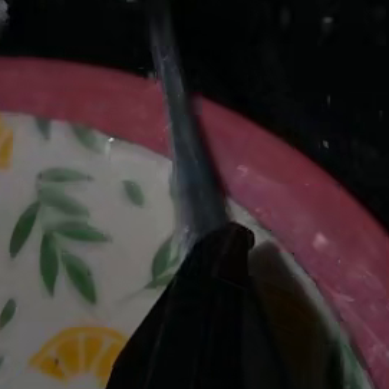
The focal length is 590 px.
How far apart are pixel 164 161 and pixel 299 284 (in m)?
0.045

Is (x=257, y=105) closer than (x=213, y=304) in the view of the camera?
No

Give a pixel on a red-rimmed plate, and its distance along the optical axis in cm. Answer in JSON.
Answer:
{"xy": [309, 231], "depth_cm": 11.2}

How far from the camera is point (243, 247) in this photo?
0.093 metres

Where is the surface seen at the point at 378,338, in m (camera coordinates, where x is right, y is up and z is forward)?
(0.031, -0.025, 0.098)

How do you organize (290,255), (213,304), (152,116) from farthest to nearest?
(152,116), (290,255), (213,304)

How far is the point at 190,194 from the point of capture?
0.383ft

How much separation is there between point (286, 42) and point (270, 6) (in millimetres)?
17

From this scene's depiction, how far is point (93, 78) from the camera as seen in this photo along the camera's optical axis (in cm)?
14.5

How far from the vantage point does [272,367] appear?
3.55 inches

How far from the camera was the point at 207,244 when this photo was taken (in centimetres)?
9.4

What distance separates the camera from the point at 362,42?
0.161 meters

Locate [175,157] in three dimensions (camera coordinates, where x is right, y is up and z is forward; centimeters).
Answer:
(-0.3, 0.8, 12.2)

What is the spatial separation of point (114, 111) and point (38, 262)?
38 mm

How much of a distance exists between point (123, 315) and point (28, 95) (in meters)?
0.062

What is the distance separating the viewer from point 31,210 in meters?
0.135

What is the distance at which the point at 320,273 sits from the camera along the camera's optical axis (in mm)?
105

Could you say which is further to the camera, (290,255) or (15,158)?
(15,158)
